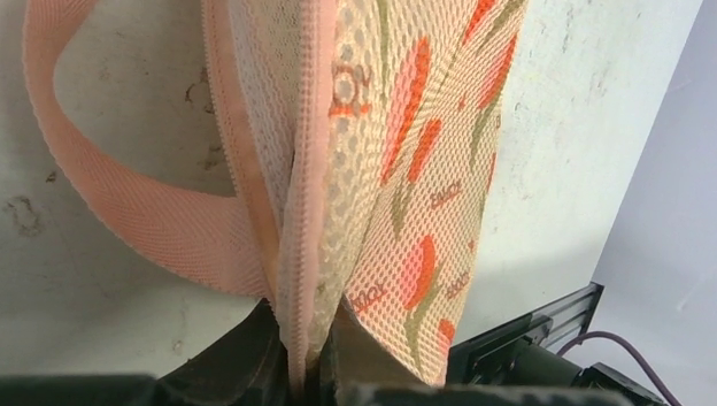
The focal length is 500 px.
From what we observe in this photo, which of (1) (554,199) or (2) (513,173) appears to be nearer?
(2) (513,173)

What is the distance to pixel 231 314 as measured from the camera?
18.6cm

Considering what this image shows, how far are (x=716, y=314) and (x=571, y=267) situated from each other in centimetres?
22.7

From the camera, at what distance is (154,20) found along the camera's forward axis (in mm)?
131

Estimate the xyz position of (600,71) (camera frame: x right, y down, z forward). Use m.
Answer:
(0.193, -0.104, 0.416)

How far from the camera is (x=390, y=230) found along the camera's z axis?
0.167 meters

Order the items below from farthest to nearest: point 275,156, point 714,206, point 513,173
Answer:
point 714,206, point 513,173, point 275,156

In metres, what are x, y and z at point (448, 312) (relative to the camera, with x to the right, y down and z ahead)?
(0.037, 0.046, 0.207)

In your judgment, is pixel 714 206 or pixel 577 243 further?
pixel 714 206

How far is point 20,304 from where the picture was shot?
0.125 meters

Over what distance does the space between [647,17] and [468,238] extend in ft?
1.209

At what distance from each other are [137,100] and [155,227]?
1.37 inches

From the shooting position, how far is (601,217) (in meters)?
0.585

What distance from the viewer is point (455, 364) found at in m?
0.392

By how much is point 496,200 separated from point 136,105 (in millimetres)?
262

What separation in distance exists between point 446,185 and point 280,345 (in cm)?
11.2

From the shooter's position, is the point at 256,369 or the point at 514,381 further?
the point at 514,381

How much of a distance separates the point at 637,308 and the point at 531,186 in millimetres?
416

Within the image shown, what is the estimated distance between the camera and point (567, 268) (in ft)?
1.795

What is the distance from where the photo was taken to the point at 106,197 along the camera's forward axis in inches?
5.05

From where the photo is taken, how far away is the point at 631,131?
0.552m

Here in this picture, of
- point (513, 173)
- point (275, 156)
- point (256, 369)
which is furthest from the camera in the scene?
point (513, 173)

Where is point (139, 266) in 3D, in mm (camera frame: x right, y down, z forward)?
(-68, 20, 149)
